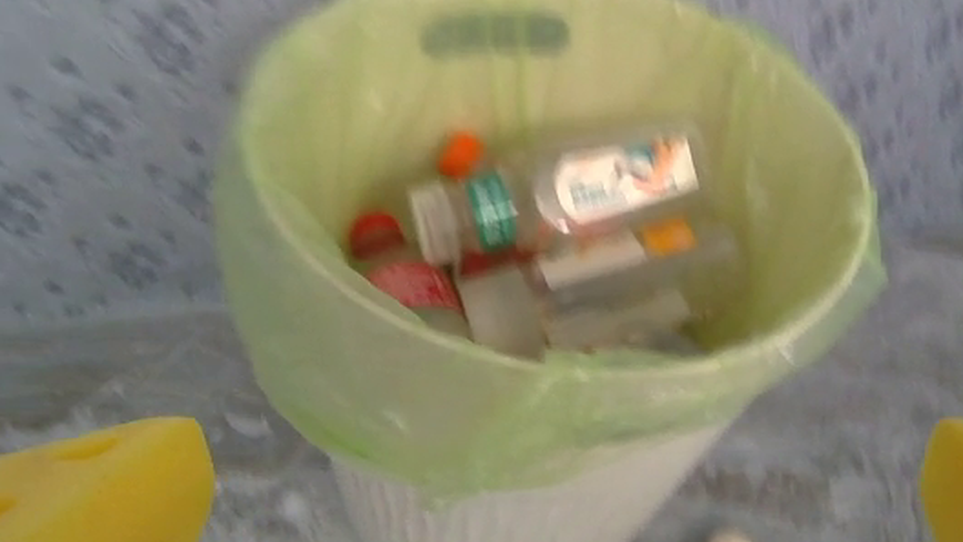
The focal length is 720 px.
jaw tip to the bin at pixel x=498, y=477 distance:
14.8 centimetres
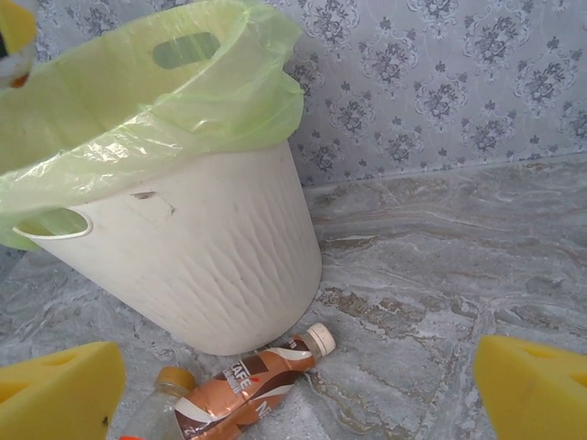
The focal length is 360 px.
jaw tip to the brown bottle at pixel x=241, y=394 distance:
26.8 centimetres
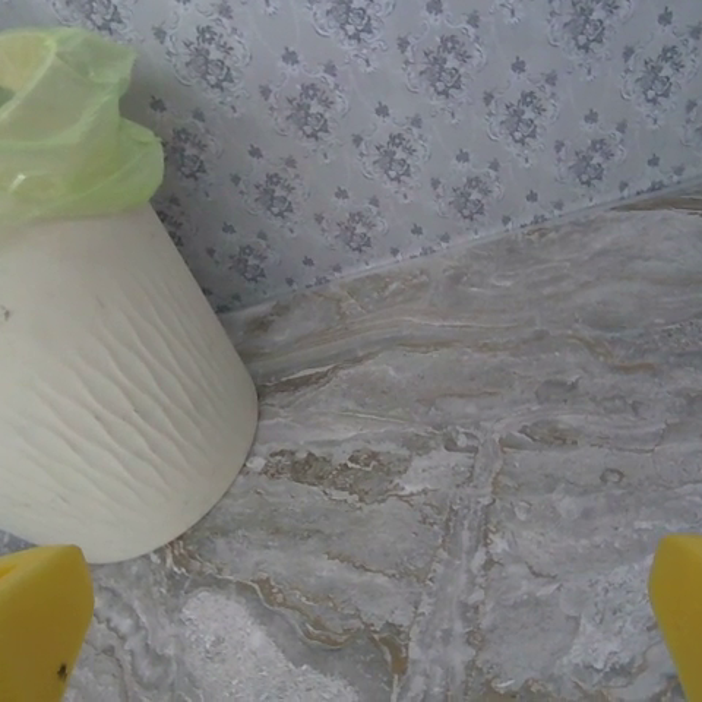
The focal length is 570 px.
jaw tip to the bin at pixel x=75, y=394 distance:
27.8 centimetres
